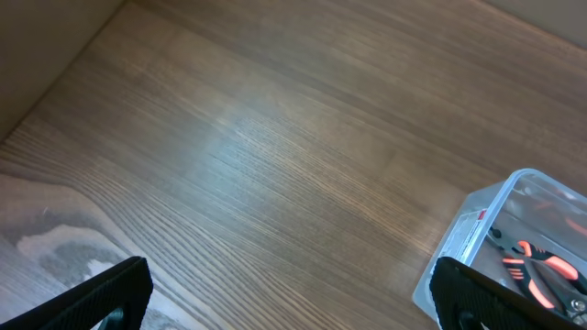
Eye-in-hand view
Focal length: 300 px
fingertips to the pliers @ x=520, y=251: 396 millimetres.
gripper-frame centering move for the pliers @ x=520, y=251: 280 millimetres right / 183 millimetres down.
